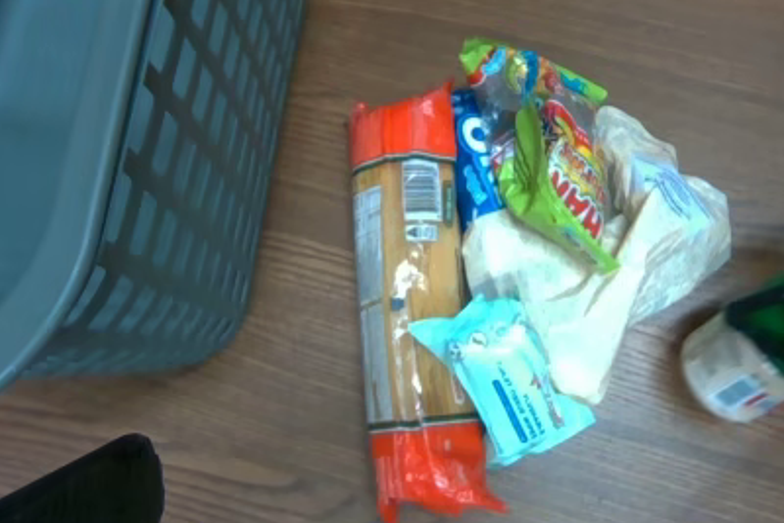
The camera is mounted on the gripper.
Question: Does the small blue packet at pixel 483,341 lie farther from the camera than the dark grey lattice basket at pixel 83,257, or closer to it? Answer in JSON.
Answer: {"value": "farther"}

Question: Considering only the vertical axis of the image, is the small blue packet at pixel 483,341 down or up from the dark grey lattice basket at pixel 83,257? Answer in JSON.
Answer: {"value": "down"}

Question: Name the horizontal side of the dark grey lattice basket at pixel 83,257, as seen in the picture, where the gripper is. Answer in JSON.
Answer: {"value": "right"}

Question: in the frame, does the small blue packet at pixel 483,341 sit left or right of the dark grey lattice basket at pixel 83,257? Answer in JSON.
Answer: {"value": "right"}

